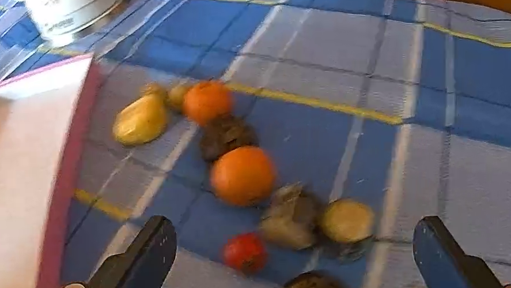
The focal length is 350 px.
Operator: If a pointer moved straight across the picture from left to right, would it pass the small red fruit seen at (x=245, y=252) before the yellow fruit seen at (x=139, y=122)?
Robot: no
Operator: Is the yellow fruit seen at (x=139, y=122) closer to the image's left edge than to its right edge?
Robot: yes
